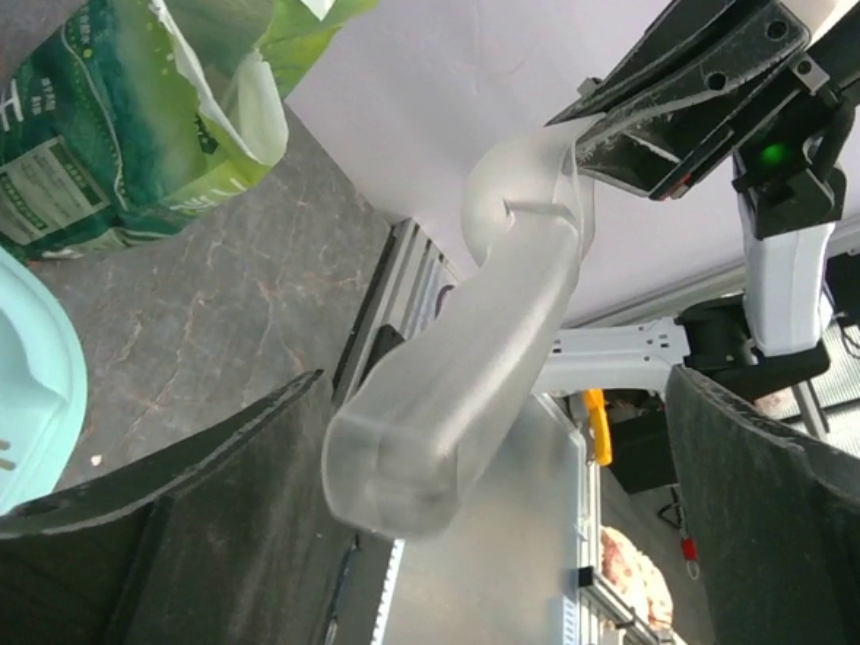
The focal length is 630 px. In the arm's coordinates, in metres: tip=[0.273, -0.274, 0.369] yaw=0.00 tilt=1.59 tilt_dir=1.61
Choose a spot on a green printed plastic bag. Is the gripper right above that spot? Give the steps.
Green printed plastic bag: pixel (129, 133)
Where the gripper would land: left of the image
Gap right in the image ≈ -0.055 m (measured in the arm's xy plane; from this camera angle, the point appears right of the landing spot)
Gap up in the image ≈ 0.225 m
Image right, in the arm's axes = (cos(yaw), sin(yaw)) = (cos(0.00), sin(0.00)) = (1.000, 0.000)
Image up, in the arm's axes = (-sin(yaw), cos(yaw)) = (0.000, 1.000)
Move = gap right × image right + gap up × image up = -0.055 × (1.000, 0.000) + 0.225 × (0.000, 1.000) = (-0.055, 0.225) m
Target = tip + move = (0.273, -0.274) + (-0.055, 0.225) = (0.218, -0.049) m
Length of the move = √((-0.055)² + 0.225²) = 0.232 m
Lined up (within 0.02 m)? 0.232 ≥ 0.02, so no
